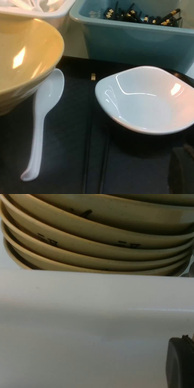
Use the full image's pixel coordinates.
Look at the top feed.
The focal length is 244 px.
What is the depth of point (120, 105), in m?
0.332
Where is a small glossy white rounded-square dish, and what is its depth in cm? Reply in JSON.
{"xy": [150, 102], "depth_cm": 34.6}
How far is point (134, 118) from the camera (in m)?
0.320
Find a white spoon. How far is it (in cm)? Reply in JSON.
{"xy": [42, 113], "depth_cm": 31.9}
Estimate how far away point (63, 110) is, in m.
0.333
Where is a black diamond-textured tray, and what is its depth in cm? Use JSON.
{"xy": [139, 167], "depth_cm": 27.0}
